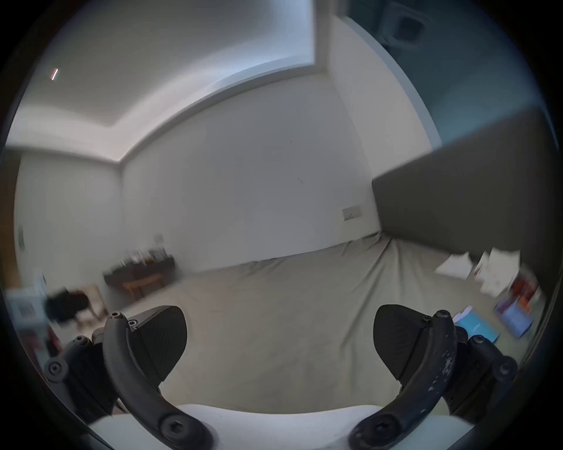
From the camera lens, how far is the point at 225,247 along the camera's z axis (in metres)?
1.61

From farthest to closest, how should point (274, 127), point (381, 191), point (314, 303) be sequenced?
point (274, 127), point (381, 191), point (314, 303)

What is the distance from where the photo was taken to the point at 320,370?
28.9 centimetres

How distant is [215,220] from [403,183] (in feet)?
5.39

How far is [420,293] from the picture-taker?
0.42 m

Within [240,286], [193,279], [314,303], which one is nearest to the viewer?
[314,303]

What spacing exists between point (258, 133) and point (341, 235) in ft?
4.22

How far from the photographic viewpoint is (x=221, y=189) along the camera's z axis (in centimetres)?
157.5

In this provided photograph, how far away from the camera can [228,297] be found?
85.6cm

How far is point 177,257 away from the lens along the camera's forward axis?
1.70 m

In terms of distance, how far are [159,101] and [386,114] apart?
2734 mm

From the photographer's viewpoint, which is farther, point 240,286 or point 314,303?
point 240,286

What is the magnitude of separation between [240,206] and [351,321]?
4.487 feet

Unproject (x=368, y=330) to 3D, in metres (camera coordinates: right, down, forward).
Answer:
(0.250, 0.301, 0.374)

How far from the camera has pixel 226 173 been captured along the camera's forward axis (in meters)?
1.56

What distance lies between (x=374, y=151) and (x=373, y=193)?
0.38 metres

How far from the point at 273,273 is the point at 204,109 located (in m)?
1.98

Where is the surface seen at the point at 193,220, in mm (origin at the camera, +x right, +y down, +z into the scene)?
(-944, -58, 1634)

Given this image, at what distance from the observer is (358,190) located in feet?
4.65

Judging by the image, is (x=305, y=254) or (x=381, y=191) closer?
(x=381, y=191)

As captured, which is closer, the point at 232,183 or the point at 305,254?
the point at 305,254

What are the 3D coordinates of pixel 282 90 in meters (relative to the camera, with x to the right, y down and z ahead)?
(0.012, -1.469, 1.428)

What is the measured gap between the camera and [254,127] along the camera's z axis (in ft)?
4.90
